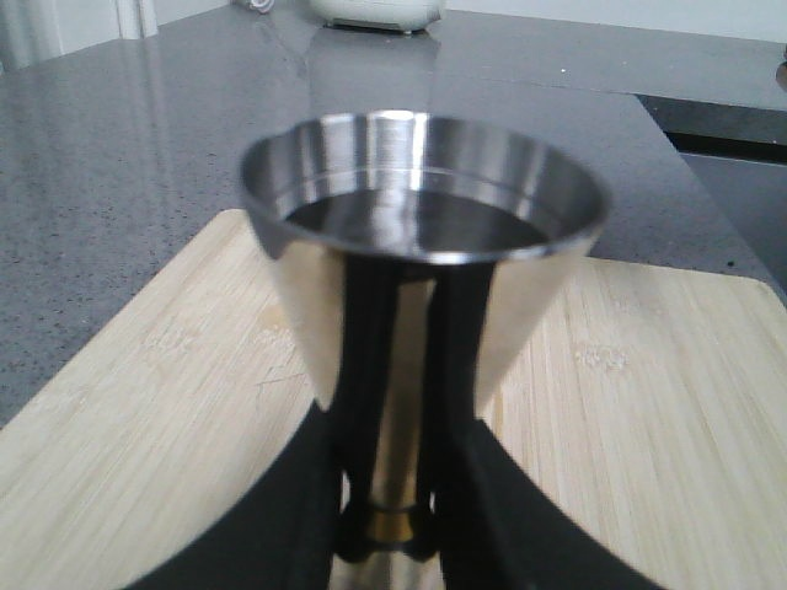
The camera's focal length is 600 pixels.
The horizontal and vertical correction to target the jigger located at x=422, y=236 is 0.5 cm right and 4.1 cm up.
